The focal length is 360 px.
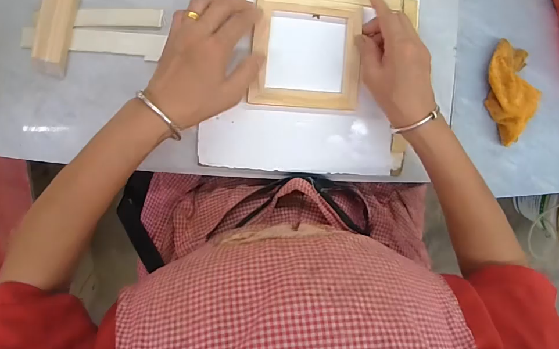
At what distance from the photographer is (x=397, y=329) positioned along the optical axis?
19.1cm

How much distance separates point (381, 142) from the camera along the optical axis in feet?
1.287

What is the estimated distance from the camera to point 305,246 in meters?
0.248

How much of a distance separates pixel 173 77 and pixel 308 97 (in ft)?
0.485

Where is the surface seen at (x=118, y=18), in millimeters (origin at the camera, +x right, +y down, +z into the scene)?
(-176, -161, 327)

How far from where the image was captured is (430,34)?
1.197 ft

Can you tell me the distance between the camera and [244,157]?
1.244ft

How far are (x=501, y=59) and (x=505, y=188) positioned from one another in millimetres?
181

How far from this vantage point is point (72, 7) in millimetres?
306

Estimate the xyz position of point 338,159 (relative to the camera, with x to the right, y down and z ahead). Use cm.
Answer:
(6.5, -1.6, 39.2)

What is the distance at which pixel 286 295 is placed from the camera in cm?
20.6

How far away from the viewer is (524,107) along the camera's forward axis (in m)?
0.367

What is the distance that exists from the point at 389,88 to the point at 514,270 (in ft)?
0.686

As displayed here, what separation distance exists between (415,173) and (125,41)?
0.364 meters

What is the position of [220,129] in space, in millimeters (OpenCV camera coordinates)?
(-62, -47, 372)

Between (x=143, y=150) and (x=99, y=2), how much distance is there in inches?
7.67

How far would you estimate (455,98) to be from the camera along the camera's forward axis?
395 mm
